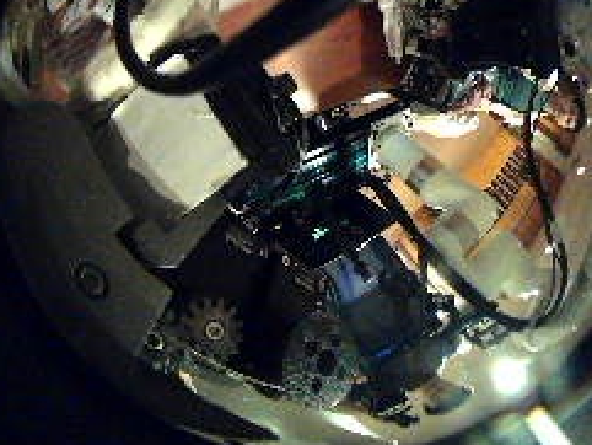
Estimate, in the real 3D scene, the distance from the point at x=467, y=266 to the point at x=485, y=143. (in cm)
Roughly 542.0 centimeters in a straight line.
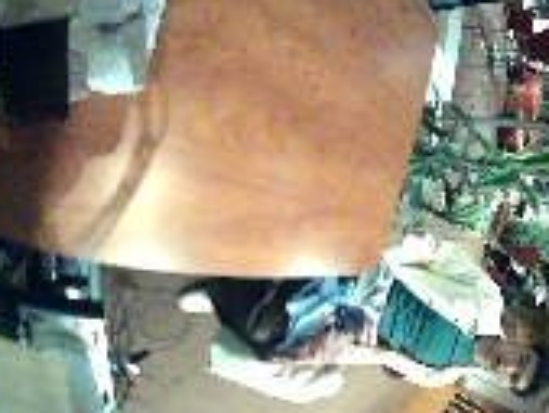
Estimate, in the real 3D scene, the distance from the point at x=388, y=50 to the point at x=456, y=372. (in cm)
Roughly 104.1 centimeters in a straight line.
